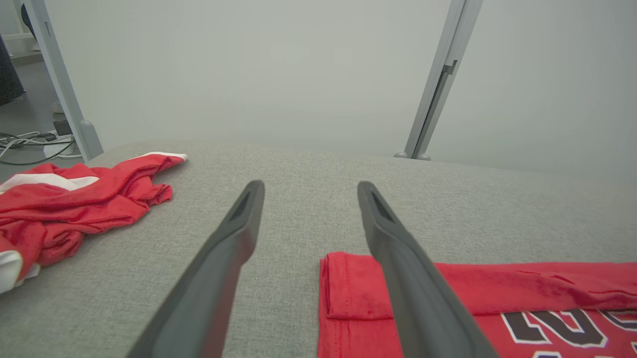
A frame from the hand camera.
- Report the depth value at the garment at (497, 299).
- About 18.1 centimeters.
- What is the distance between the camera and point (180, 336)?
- About 5.1 centimeters.
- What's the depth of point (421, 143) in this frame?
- About 71.8 centimeters.
